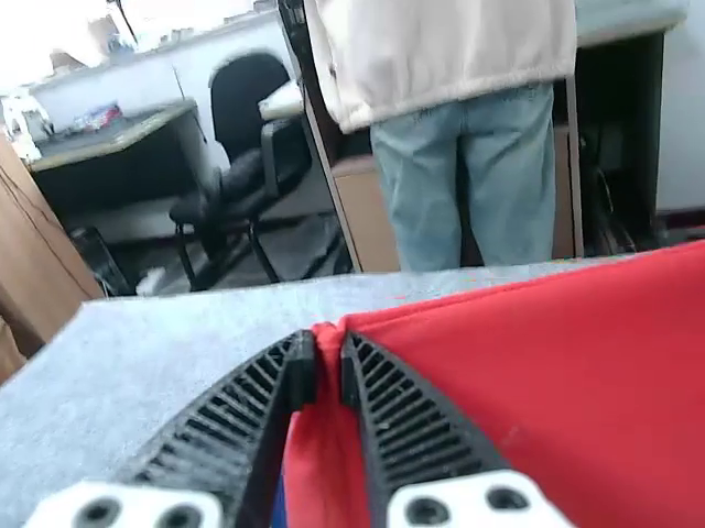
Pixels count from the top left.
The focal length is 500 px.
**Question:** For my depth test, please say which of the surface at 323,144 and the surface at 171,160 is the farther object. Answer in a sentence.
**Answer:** Seen from the camera, of the surface at 323,144 and the surface at 171,160 the further one is the surface at 171,160.

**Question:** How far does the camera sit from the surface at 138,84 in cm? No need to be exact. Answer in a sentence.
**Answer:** From the viewpoint of this photo, the surface at 138,84 is 206 centimeters away.

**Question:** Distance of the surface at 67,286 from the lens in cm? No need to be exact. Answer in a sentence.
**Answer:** The camera is separated from the surface at 67,286 by 181 centimeters.

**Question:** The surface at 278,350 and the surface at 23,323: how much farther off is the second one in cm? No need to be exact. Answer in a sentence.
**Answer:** Along the depth axis, the surface at 23,323 lies beyond the surface at 278,350 by 153 centimeters.

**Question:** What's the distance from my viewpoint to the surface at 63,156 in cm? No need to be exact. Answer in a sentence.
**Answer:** Relative to the camera, the surface at 63,156 sits at a depth of 176 centimeters.

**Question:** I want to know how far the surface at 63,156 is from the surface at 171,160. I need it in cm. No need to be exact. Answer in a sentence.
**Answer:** As the crow flies, the surface at 63,156 to the surface at 171,160 is 39 centimeters.

